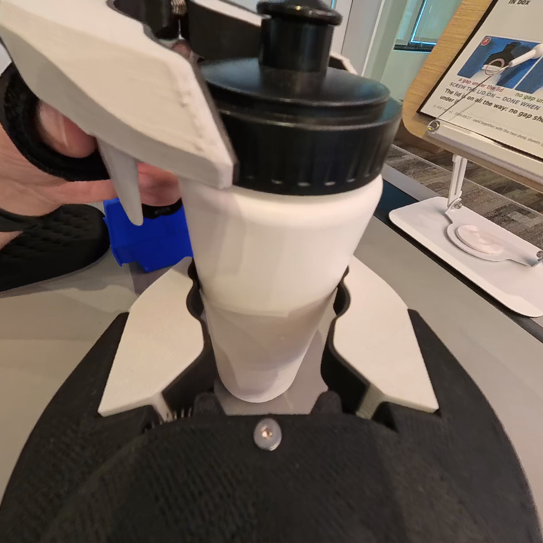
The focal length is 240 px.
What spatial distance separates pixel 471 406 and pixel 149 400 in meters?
0.081

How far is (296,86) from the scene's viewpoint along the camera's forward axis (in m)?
0.054

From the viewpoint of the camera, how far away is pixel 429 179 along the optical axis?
222.6 cm

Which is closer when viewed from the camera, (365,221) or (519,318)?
(365,221)

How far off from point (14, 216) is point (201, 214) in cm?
15.2

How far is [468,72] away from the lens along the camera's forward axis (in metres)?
0.264

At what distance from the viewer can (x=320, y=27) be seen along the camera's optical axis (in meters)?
0.055

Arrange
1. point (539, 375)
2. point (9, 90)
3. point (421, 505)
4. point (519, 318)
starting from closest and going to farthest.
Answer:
point (421, 505)
point (9, 90)
point (539, 375)
point (519, 318)

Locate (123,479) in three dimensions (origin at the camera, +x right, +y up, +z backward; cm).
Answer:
(-2.7, -3.8, -4.5)

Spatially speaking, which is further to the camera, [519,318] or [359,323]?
[519,318]

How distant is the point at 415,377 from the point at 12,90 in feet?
0.457

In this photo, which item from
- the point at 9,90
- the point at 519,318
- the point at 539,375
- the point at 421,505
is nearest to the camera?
the point at 421,505

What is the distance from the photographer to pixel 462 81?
26.8 centimetres

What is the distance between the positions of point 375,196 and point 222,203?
0.149ft

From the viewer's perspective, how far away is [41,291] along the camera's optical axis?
0.826 feet

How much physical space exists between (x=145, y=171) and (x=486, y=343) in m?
0.344

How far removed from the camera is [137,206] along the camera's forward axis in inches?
3.24

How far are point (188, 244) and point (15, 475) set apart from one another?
0.784 feet

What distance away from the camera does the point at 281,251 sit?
0.071 m

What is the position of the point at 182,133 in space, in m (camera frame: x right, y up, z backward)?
(-0.017, 0.026, -0.045)

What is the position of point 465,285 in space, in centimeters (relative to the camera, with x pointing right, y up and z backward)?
(24.7, -1.7, -30.6)

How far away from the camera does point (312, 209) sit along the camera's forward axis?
6.3cm

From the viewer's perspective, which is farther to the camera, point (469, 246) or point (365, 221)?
point (469, 246)
